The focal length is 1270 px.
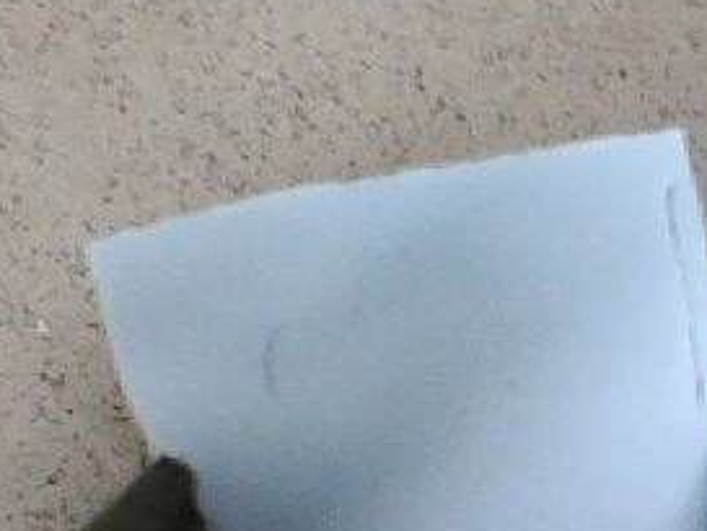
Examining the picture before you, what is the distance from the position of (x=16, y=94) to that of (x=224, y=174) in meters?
0.051

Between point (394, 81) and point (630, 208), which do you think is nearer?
point (630, 208)

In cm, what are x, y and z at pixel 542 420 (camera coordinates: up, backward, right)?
(-1.5, -11.8, 1.8)

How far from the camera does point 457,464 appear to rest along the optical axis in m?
0.117

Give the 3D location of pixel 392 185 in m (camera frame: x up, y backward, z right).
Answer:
(0.008, -0.119, 0.004)

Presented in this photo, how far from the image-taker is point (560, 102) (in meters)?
0.300

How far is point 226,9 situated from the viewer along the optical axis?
30.9 cm

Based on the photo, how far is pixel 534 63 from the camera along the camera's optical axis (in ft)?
0.995

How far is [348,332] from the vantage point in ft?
0.386

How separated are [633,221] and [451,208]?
0.018m

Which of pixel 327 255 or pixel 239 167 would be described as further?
pixel 239 167

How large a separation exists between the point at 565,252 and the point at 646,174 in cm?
1.1

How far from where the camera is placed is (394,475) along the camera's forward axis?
11.7cm

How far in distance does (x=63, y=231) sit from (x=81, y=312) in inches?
0.76

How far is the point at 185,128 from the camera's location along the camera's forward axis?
29.9cm

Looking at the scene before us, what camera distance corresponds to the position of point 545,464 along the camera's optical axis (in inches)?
4.62

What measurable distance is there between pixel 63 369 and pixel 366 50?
0.101 m

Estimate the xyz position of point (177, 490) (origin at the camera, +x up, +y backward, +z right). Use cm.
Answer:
(-2.0, -11.3, -1.5)

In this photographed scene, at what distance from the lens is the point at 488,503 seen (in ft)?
0.384

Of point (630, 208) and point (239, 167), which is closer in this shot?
point (630, 208)
